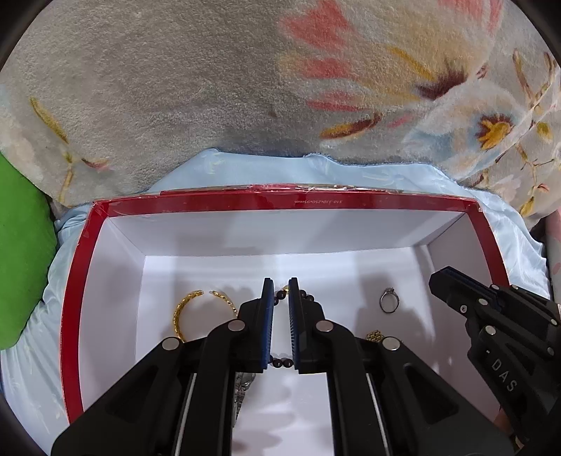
As far as I can tell, the spot at pixel (140, 73) is 99 mm from the camera.
The spot at pixel (188, 110) and the spot at pixel (415, 99) are 192 mm apart.
Between the spot at pixel (346, 304) and the spot at pixel (188, 110), the more distant from the lens is the spot at pixel (346, 304).
Seen from the camera, the spot at pixel (123, 160) lies at a depth of 165 mm.
Measured point to point, the spot at pixel (318, 347) and the spot at pixel (173, 138) are 193 mm apart.
Measured point to point, the spot at pixel (140, 73) and the spot at pixel (123, 160) are 96 mm apart.
Of the spot at pixel (415, 99) and the spot at pixel (318, 347), the one in front from the camera's view is the spot at pixel (318, 347).
The range from the camera to the spot at pixel (173, 138) is 167 mm.
